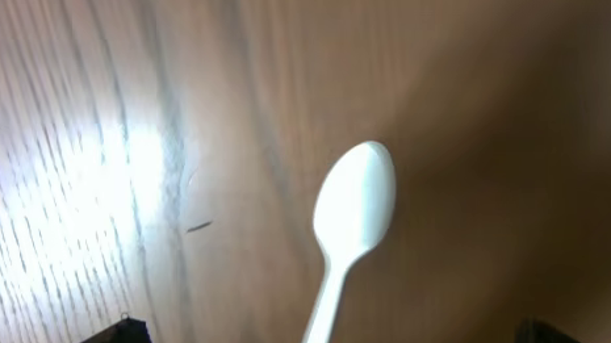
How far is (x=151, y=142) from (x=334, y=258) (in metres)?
0.11

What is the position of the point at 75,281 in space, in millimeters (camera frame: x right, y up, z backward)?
(-121, -58, -227)

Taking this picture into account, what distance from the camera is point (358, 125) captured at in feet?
0.71

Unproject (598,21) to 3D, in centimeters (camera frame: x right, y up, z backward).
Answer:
(14.9, 7.6, -21.2)

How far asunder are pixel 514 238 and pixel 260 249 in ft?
0.46

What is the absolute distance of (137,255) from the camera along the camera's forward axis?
0.742ft

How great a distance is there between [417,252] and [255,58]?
0.432 ft

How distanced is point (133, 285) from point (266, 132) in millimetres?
108

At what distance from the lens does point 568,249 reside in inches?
9.02

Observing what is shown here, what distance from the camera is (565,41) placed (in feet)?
0.70

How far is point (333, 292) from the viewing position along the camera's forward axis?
0.23 meters

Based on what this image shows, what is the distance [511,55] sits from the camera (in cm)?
21.4

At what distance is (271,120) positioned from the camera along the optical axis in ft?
0.71

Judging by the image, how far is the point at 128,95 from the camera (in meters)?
0.21

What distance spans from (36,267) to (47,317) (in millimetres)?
28

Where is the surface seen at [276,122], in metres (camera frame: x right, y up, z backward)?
(-0.014, 0.024, -0.217)

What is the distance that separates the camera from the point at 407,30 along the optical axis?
211mm
